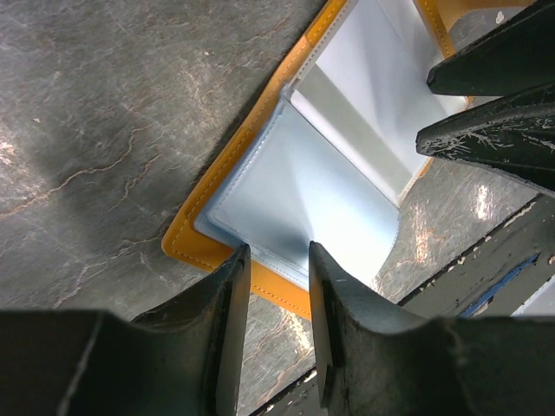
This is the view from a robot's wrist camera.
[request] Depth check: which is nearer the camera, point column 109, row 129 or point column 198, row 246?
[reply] The closer one is point column 109, row 129.
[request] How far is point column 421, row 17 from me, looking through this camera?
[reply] Depth: 154mm.
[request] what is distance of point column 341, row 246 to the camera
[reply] Maybe 165mm.
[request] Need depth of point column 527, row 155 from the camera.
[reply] About 130mm.
